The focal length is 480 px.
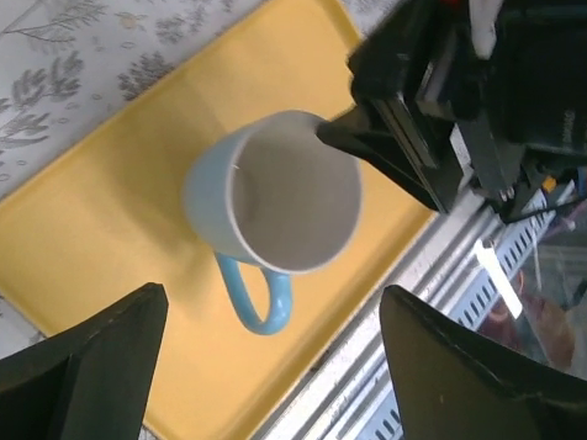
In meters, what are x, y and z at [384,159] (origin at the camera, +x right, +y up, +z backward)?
(0.043, 0.029, -0.229)

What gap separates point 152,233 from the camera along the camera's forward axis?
0.308 meters

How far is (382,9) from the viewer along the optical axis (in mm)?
409

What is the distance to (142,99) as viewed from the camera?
0.299m

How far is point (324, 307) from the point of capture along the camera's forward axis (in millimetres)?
376

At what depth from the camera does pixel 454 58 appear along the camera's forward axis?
141mm

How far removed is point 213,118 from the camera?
1.081ft

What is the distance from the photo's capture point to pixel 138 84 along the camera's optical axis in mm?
305

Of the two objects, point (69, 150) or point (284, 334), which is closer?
point (69, 150)

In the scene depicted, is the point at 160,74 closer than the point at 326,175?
No

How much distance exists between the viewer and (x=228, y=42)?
334 mm

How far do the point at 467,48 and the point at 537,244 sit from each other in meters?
0.439

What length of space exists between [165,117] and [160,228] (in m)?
0.072

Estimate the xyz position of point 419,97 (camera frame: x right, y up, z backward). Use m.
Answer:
(0.038, 0.037, -0.145)

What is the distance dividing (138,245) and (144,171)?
0.155 feet

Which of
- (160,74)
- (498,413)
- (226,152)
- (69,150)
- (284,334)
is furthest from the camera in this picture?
(284,334)

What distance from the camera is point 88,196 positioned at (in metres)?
0.287

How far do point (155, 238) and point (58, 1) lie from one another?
15.3cm

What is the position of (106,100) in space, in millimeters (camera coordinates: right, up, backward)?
(-116, 74, -295)

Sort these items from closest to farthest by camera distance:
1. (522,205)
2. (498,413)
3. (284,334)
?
(498,413) < (284,334) < (522,205)

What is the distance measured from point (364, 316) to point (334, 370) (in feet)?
0.167

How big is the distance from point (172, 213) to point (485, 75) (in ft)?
0.736

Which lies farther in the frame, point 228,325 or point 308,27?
point 308,27
